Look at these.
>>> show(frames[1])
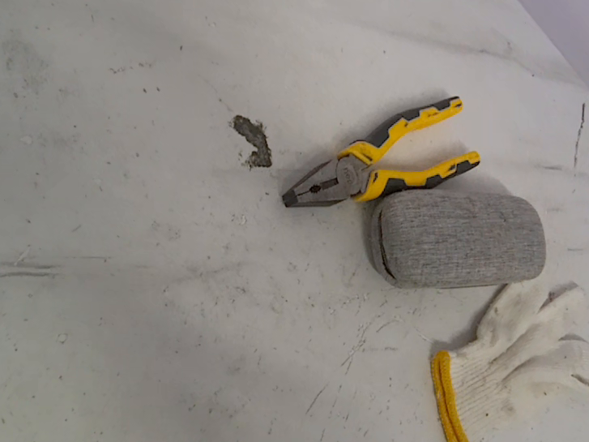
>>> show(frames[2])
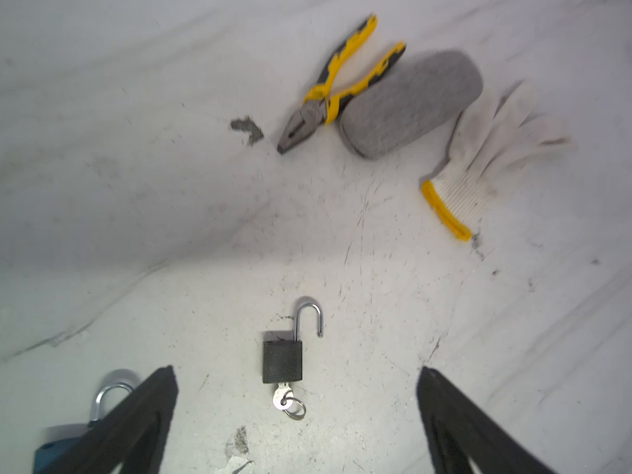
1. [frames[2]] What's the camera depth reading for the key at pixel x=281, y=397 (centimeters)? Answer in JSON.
{"result_cm": 21.7}
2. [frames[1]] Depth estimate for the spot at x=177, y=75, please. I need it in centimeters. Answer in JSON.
{"result_cm": 29.7}
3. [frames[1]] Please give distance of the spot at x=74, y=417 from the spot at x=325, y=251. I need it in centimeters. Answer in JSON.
{"result_cm": 16.6}
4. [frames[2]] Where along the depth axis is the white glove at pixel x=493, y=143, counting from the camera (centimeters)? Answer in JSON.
{"result_cm": 29.7}
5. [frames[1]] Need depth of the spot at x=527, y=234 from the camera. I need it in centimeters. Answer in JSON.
{"result_cm": 40.1}
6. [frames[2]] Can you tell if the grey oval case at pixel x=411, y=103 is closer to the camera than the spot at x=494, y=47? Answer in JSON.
{"result": true}
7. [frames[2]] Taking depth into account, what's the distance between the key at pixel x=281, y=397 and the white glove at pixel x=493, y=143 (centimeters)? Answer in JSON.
{"result_cm": 31.7}
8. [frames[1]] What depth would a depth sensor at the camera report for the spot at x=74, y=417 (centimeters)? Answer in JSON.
{"result_cm": 22.9}
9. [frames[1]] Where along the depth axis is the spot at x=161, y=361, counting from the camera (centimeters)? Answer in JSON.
{"result_cm": 25.8}
